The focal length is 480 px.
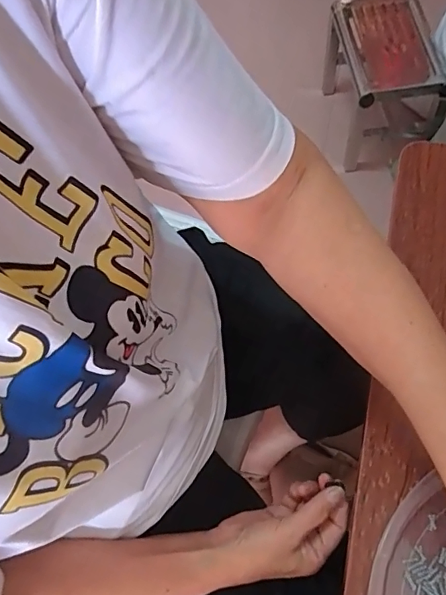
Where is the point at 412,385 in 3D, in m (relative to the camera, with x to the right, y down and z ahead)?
(0.113, 0.055, 0.266)

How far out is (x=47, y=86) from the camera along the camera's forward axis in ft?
0.728

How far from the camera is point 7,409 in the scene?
0.764ft

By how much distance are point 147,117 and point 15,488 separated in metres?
0.194

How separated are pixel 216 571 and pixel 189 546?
3.1cm

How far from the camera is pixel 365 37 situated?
3.748 feet

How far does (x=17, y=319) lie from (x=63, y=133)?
87mm

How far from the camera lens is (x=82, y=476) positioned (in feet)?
0.917

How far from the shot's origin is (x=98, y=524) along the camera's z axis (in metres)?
0.375

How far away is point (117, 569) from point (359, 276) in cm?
28.9

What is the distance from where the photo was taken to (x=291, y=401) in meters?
0.581

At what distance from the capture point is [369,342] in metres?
0.282

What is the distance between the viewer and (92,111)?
24.9cm

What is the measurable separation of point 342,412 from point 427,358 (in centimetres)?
31.1

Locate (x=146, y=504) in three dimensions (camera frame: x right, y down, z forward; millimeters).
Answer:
(-61, 177, 385)

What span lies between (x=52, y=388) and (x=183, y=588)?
22.8 centimetres

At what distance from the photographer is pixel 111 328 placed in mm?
281

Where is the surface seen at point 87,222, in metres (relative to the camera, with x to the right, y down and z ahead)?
(-0.064, -0.032, 0.252)
